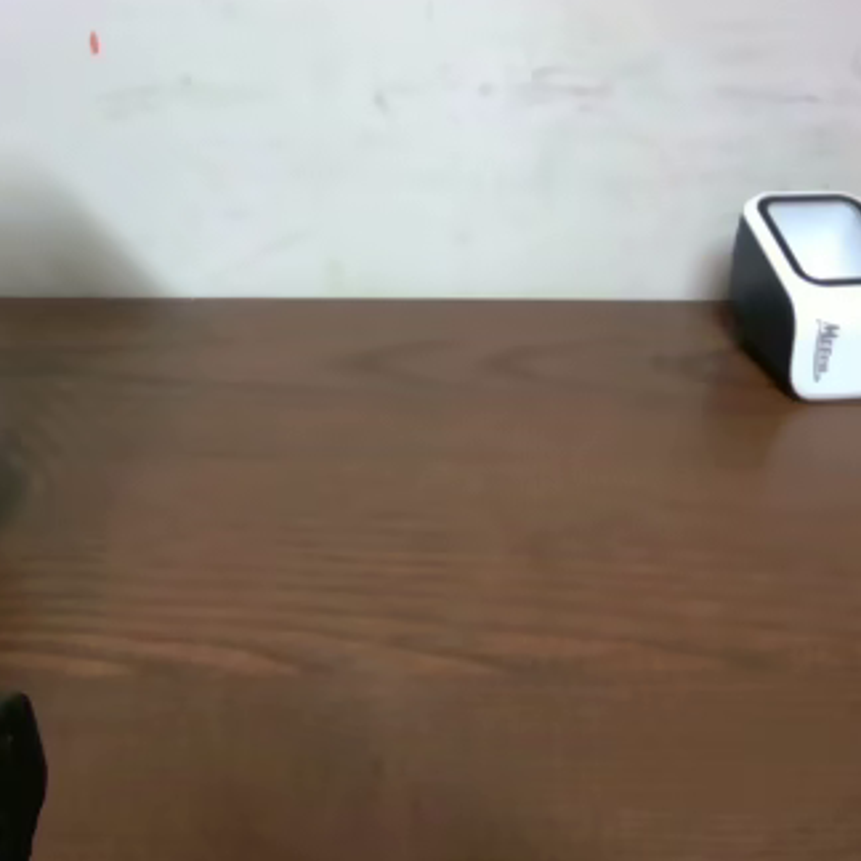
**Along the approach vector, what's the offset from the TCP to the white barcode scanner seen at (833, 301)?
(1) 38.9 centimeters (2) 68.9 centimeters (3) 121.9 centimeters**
(1) 38.9 centimeters

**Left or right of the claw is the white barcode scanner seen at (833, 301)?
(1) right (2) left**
(1) right

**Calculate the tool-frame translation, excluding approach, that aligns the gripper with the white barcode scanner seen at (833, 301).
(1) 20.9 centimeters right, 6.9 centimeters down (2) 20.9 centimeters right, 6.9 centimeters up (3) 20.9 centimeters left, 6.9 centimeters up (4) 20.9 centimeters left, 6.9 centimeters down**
(1) 20.9 centimeters right, 6.9 centimeters down

